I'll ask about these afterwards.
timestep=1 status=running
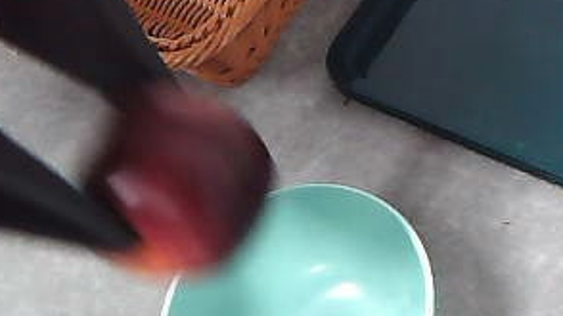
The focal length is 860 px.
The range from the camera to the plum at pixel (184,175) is twenty-four centimetres.
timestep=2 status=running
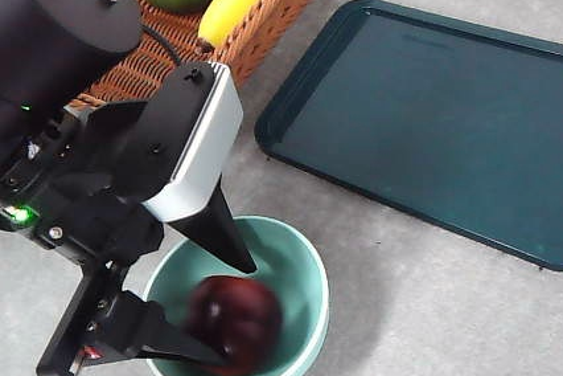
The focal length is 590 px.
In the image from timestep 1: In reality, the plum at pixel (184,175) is four centimetres wide.
